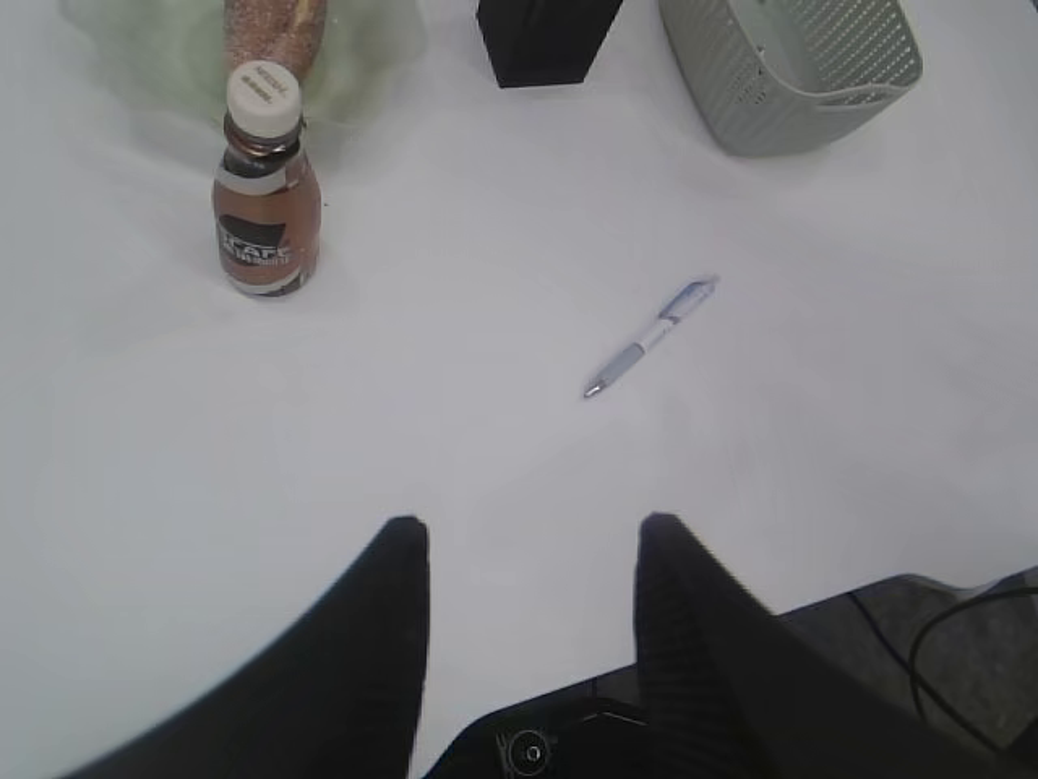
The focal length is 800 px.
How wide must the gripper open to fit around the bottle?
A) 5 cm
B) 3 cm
A
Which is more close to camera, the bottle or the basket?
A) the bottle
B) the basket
A
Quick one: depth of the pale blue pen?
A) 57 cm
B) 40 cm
A
